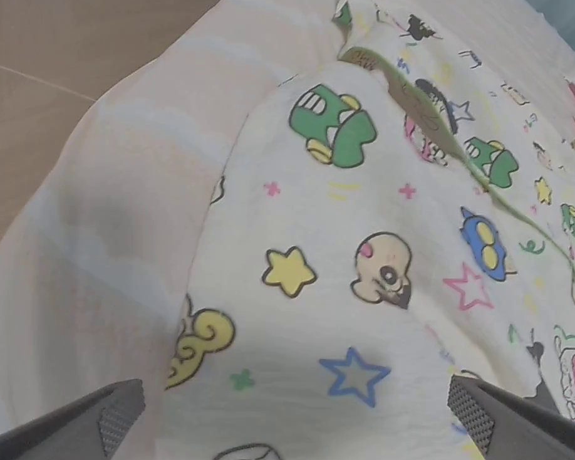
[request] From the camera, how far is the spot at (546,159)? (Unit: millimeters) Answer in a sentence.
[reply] The distance from the camera to the spot at (546,159) is 300 millimeters.
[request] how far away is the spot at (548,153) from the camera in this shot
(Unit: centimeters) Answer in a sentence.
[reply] From the viewpoint of this photo, the spot at (548,153) is 31.0 centimeters away.
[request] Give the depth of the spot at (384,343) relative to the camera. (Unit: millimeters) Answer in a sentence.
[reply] Along the camera's viewing axis, the spot at (384,343) is 128 millimeters out.
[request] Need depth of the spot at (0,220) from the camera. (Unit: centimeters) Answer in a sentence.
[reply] Seen from the camera, the spot at (0,220) lies at a depth of 45.6 centimeters.
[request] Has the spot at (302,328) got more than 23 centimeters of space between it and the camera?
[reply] no
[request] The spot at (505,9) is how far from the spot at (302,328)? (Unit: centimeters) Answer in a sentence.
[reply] From the spot at (302,328) to the spot at (505,9) it is 82.9 centimeters.
